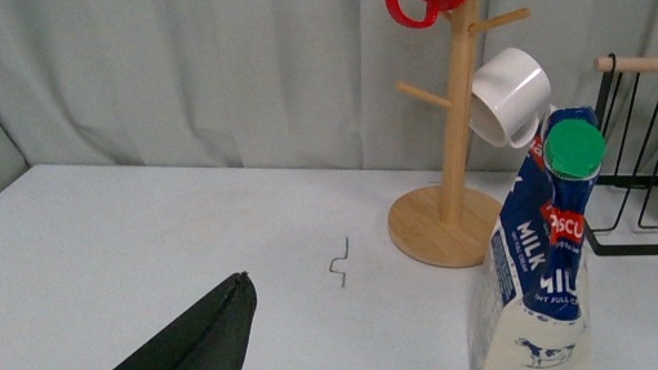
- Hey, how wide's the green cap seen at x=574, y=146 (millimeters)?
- Maybe 30 mm.
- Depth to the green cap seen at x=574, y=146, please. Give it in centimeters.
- Close to 27 cm.
